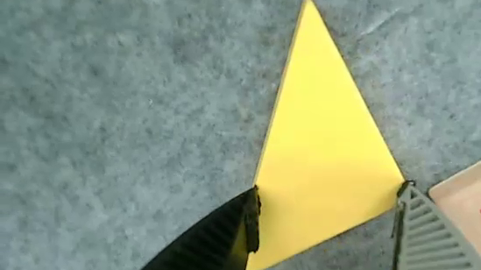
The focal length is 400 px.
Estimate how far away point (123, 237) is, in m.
0.140
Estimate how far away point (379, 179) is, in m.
0.124
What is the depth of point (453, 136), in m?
0.122
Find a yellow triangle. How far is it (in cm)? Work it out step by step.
Location: (328, 176)
Edges: (268, 133), (398, 169)
Size in pixels = √((398 - 268)² + (169 - 133)²) = 135 px
Actual size ≈ 4.2 cm
Depth = focal length × actual size / size in pixels = 400 × 4.2 / 135 = 12.4 cm
